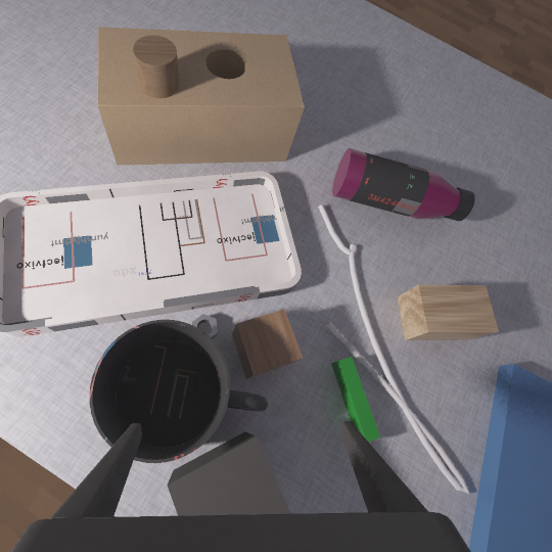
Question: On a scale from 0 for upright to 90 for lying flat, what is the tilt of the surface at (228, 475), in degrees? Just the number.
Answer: 90

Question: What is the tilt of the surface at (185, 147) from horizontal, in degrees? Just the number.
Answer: 90

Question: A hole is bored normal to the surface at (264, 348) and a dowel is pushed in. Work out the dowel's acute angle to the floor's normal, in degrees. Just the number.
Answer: 0

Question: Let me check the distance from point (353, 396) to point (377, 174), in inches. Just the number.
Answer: 7.6

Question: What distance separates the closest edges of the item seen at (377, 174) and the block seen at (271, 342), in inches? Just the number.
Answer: 5.3

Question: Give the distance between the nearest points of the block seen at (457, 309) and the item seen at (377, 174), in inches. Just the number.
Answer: 2.9

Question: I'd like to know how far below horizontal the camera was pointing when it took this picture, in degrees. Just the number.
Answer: 66

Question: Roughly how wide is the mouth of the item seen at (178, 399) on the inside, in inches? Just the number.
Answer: 3.1

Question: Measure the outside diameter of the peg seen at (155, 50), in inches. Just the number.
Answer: 1.2

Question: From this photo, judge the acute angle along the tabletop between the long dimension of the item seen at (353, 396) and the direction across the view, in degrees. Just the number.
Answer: 73

